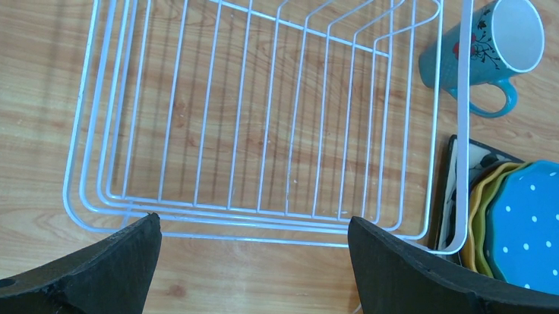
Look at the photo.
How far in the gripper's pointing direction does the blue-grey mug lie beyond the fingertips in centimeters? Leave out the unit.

27

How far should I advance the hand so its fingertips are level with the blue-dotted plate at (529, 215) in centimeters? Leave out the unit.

13

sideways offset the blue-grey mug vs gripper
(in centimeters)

right by 28

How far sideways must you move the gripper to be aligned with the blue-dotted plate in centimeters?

right by 32

